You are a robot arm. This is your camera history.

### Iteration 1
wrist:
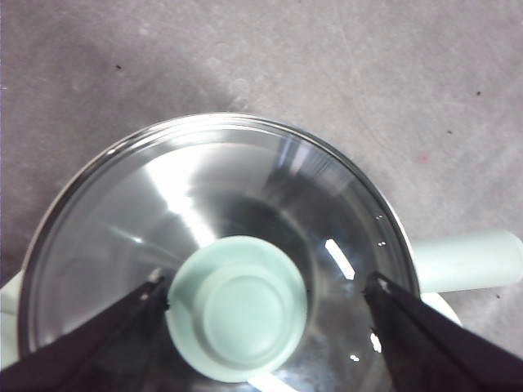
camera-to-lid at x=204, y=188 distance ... 156 mm

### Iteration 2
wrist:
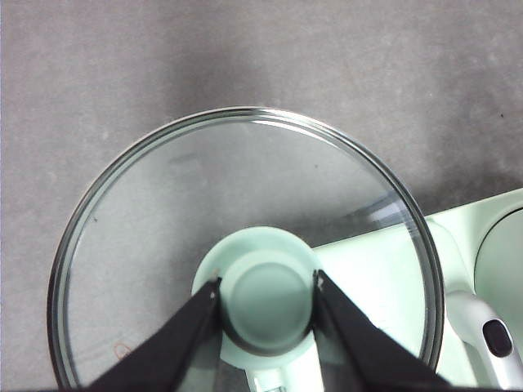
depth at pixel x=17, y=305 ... 346 mm
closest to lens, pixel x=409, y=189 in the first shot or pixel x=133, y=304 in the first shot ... pixel x=133, y=304 in the first shot
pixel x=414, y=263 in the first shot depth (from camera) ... 162 mm
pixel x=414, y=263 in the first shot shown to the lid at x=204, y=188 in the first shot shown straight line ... 96 mm
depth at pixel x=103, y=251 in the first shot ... 144 mm
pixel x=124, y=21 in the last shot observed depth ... 415 mm
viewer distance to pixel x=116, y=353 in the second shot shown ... 342 mm
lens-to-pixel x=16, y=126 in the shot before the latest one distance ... 286 mm
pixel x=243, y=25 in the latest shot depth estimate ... 425 mm
